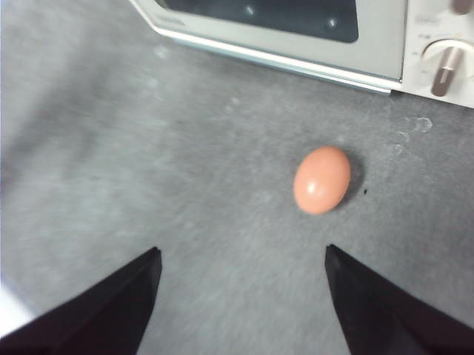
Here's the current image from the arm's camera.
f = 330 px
**I'm curious how wide the egg is. No need to be exact.**
About 0.04 metres.

**what depth is the egg at
No need to be exact.**
About 0.26 metres.

